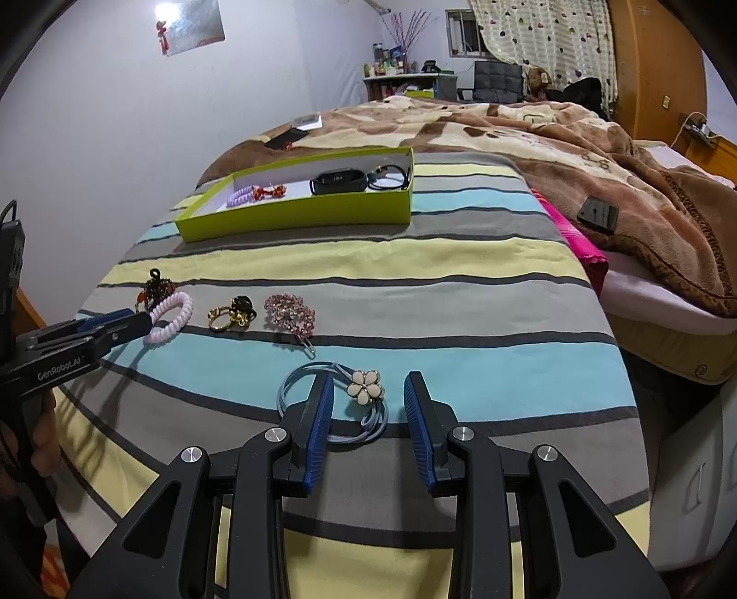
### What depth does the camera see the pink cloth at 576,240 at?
0.326 meters

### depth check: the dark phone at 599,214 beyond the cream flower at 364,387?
yes

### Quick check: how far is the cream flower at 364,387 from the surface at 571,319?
0.136 meters

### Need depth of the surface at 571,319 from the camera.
0.147 meters

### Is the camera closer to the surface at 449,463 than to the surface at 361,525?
yes

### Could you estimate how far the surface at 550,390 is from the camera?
0.120 meters

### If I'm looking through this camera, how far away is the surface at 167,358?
0.170 meters

